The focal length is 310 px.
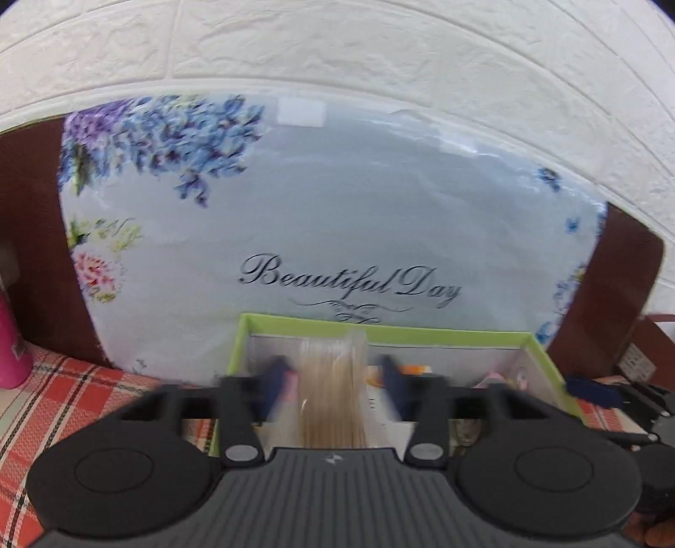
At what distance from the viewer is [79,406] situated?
0.211 m

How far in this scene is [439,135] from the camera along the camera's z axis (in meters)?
0.185

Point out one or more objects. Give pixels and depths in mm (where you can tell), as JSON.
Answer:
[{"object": "pink bottle", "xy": [11, 342]}, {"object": "floral bag", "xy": [338, 219], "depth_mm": 208}, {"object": "green-rimmed open box", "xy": [380, 331], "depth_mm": 253}]

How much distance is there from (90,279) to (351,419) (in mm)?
238

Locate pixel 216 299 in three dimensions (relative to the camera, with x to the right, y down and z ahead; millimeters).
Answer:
(-91, 11, 232)

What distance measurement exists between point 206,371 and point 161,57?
27.4cm

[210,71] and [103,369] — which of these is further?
[103,369]

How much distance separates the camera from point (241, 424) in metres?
0.071

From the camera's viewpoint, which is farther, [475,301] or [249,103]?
[475,301]

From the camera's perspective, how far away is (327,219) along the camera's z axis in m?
0.207

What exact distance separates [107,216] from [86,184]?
32 millimetres

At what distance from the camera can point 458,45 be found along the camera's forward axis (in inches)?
6.52

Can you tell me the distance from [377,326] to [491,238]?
0.381 feet

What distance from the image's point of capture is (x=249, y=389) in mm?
96

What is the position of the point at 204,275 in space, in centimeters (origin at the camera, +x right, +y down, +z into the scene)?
(-9.6, -0.7, 22.0)

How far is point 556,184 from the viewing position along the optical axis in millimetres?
202

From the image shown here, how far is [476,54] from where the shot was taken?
169 millimetres

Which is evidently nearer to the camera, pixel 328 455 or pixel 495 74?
pixel 328 455
